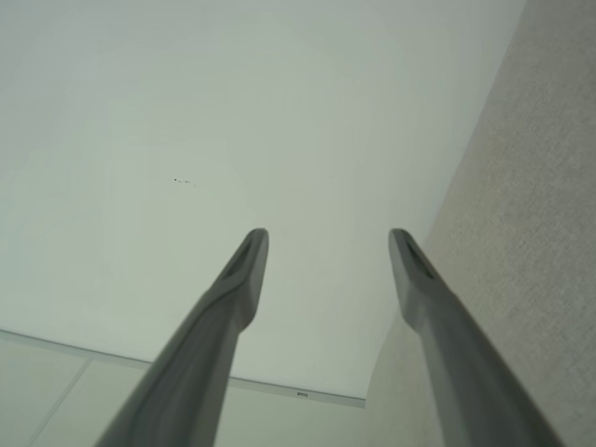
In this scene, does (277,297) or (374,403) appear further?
(277,297)

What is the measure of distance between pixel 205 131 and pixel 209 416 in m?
0.637

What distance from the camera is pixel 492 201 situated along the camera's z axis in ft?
0.914

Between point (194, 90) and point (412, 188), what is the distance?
1.544 feet

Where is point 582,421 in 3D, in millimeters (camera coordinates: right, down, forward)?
(160, 113, 151)

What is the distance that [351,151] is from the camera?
0.595 metres

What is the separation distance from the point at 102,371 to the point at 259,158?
0.937m

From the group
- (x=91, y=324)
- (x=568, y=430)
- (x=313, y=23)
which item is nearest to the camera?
(x=568, y=430)

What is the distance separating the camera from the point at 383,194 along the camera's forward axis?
63.1cm

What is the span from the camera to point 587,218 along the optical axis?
16.7 cm

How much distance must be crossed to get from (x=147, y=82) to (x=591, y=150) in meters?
0.676

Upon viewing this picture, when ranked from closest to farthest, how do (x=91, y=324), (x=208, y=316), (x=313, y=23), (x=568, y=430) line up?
(x=208, y=316), (x=568, y=430), (x=313, y=23), (x=91, y=324)

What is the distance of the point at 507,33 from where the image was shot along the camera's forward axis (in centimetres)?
43.0

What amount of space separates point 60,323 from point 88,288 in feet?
0.898

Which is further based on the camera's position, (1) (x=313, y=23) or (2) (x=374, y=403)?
(2) (x=374, y=403)

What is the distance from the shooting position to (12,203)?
844 millimetres

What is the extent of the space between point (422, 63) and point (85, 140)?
71.2 cm

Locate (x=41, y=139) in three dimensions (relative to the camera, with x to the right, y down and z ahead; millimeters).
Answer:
(-582, -191, 715)

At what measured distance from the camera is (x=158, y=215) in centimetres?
78.0

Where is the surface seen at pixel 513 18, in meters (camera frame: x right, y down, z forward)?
(0.326, -0.313, 0.419)

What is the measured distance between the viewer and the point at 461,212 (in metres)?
0.345

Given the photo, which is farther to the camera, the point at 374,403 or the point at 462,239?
the point at 374,403

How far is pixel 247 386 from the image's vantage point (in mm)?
1154
